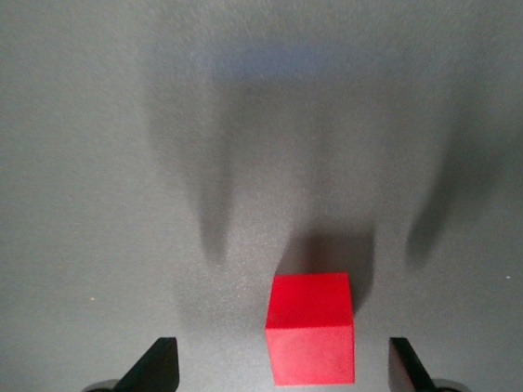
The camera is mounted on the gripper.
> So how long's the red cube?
49 millimeters.
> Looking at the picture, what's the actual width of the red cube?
35 millimeters.
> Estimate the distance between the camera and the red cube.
144 millimeters.
